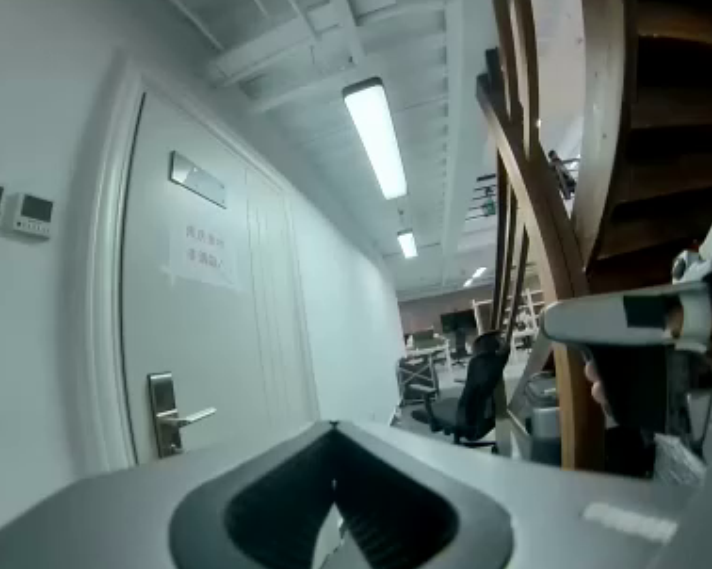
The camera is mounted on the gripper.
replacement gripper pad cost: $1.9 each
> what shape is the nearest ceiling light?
It's a long, narrow rectangle.
> Tell me how far into the scene point <196, 104> sits, measured from the camera.
approx. 85.4 centimetres
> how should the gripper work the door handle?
Grip the lever and press down gently.
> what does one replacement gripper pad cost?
$1.9 each
> whats closer to the camera point <582, 340> or the lock plate @ <168, 415>
point <582, 340>
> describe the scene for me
This is an indoor workspace with a closed door on the left and a wooden staircase on the right. Office chairs and desks are visible further back, under a white ceiling with long lights. The gripper is in the foreground at the bottom.
